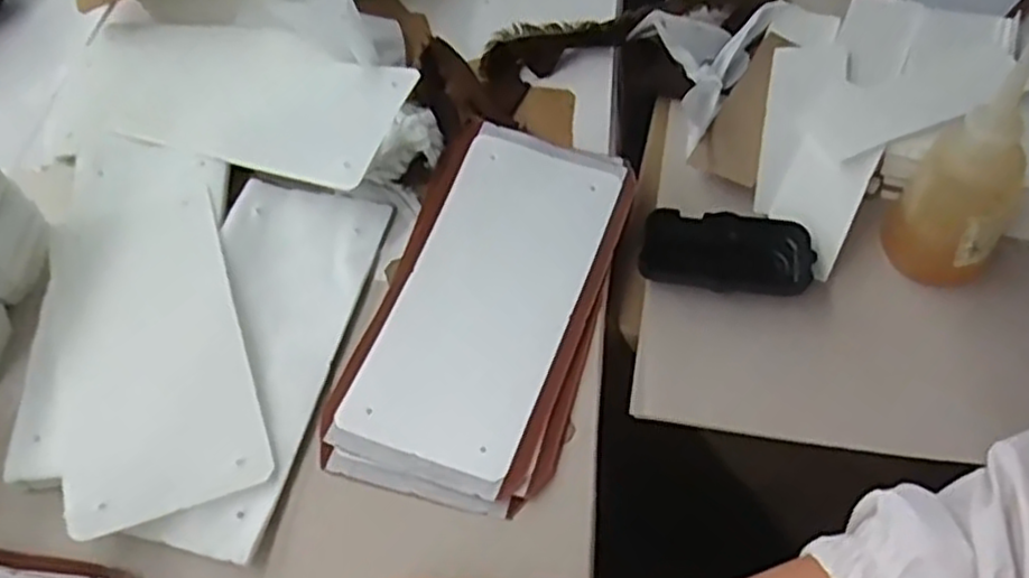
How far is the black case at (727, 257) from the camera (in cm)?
53.9
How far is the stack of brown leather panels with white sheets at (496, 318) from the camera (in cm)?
51.2
